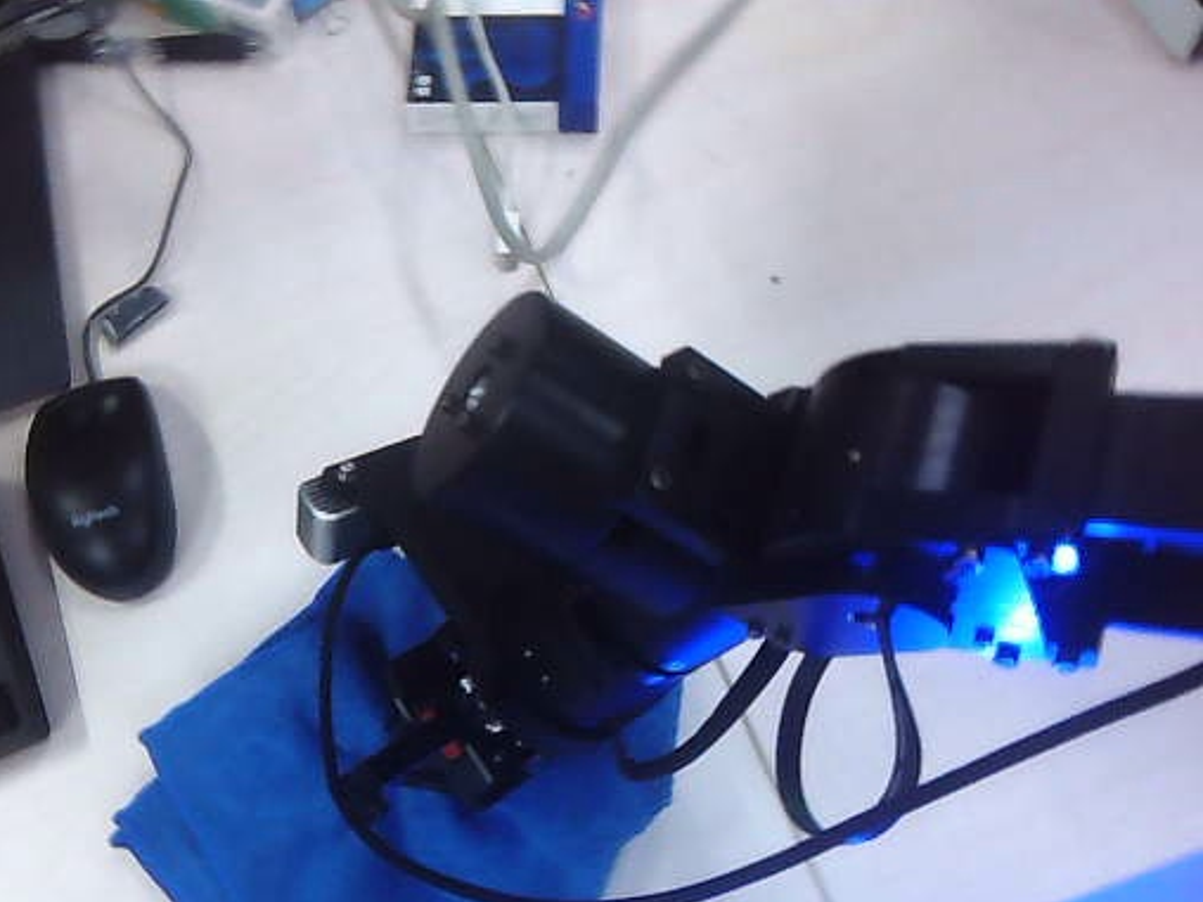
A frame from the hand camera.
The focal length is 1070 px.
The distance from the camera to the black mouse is 47.8cm.
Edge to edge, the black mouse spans 6.1cm.
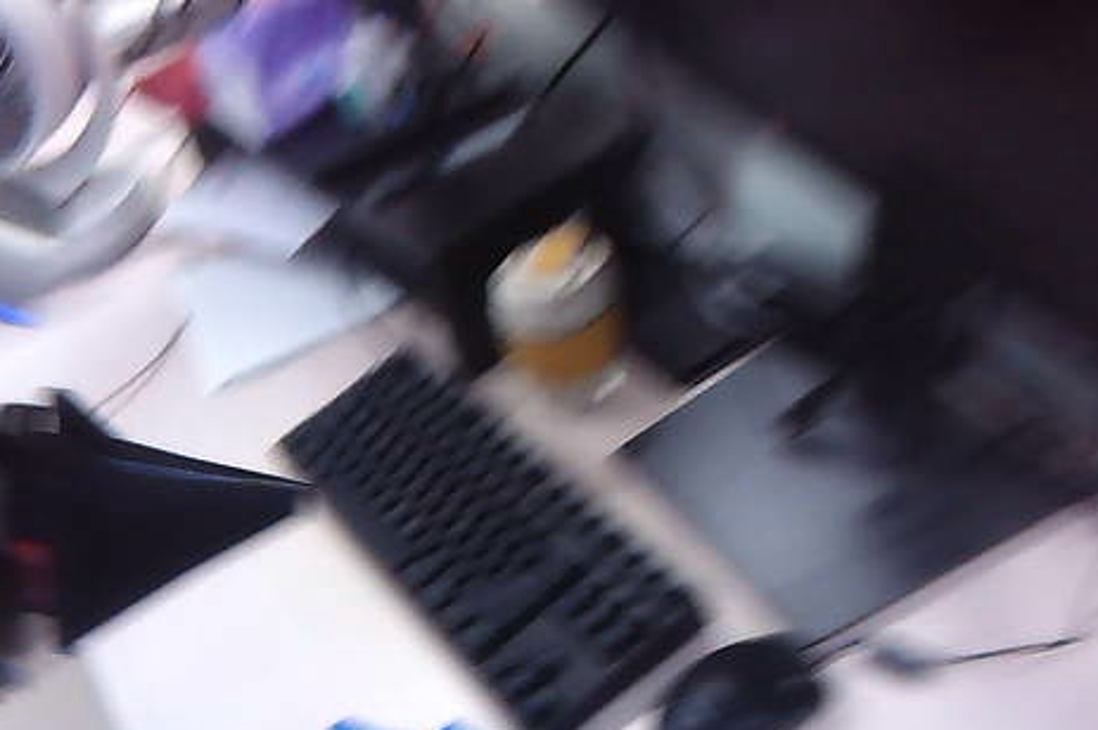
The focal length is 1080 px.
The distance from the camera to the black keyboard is 67.3cm.
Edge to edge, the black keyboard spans 12.5cm.
